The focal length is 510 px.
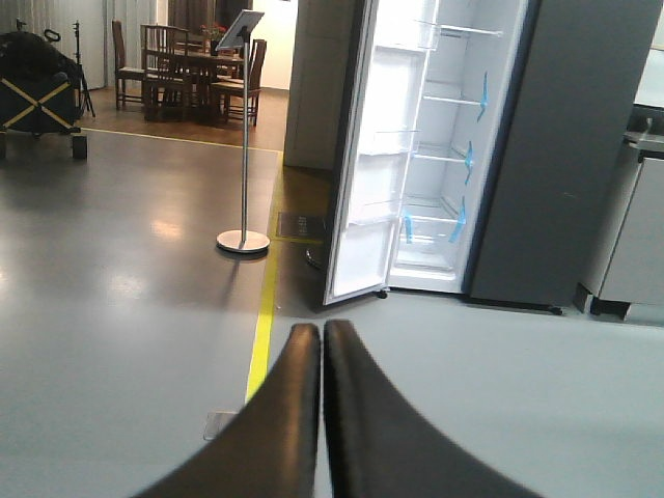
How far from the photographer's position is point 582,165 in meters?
2.070

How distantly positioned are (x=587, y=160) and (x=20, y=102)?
3.540m

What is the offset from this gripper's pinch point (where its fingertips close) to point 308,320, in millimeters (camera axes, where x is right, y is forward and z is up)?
(-45, 1862, -327)

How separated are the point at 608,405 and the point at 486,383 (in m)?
0.398

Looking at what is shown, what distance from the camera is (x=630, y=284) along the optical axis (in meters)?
2.297

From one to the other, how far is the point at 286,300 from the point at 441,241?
749 mm

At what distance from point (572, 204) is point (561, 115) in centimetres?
37.6

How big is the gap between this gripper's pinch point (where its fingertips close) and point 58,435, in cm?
144.5

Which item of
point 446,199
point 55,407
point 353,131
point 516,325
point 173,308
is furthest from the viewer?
point 446,199

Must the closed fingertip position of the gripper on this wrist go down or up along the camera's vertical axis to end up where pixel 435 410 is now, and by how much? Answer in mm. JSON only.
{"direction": "down", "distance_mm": 526}

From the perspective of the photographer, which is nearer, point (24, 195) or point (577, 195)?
point (577, 195)

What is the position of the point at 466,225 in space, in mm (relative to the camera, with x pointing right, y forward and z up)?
(643, 2256, 11)

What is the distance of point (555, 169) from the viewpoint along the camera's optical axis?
207.4 cm

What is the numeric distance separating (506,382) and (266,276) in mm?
1086

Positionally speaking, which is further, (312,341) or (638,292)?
(638,292)

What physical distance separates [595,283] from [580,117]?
0.786 meters

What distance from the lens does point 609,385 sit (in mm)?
1815

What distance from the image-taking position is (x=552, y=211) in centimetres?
213.2

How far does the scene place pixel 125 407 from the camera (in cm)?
142.7

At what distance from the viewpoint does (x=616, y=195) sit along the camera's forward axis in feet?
7.311

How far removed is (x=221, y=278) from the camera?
2.241m

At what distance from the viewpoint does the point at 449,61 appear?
2.422m

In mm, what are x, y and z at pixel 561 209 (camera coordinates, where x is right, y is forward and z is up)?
(999, 2130, 79)

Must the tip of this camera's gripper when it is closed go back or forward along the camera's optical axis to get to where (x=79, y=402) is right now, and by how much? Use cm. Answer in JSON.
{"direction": "forward", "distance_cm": 131.0}

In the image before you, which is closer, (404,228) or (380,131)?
(380,131)

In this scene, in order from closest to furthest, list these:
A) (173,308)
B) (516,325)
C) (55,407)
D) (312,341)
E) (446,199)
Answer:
(312,341), (55,407), (173,308), (516,325), (446,199)

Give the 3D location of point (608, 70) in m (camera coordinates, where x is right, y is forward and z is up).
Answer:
(1.090, 1.950, 0.600)
